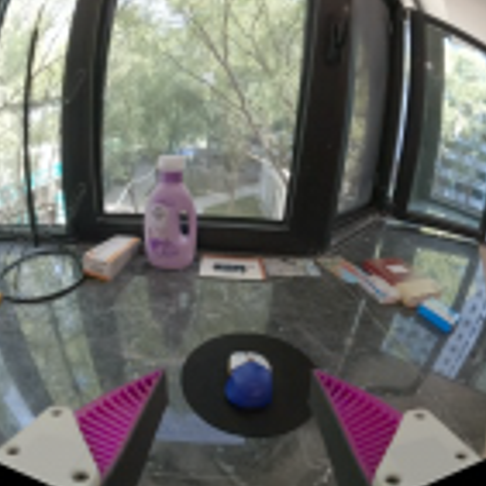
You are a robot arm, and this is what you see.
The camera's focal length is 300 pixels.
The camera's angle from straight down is 68°.
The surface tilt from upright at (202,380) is 89°.
